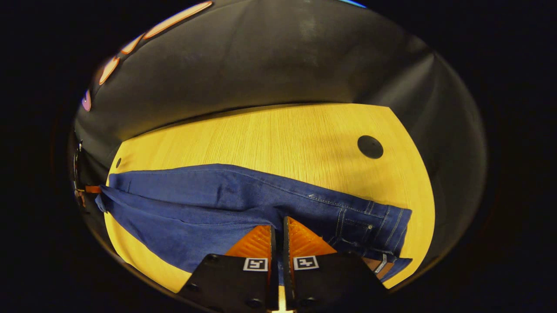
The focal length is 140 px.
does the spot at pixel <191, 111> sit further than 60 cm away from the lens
no

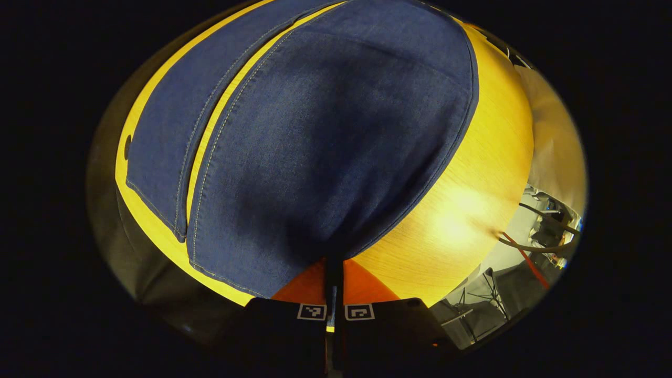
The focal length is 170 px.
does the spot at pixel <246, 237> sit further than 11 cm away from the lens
yes

